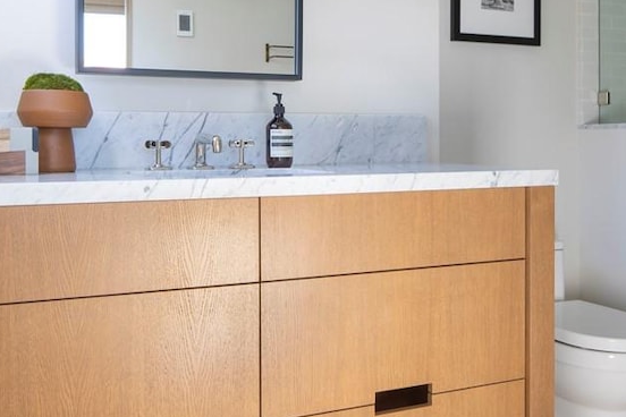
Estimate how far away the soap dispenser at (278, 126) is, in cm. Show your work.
Endpoints: (279, 93), (279, 168)
Real size ≈ 20.9 cm
Size in pixels = 168 − 93 = 75 px
Focal length ≈ 760 px
Distance from the camera = focal length × real size / size in pixels = 760 × 20.9 / 75 = 211.8 cm
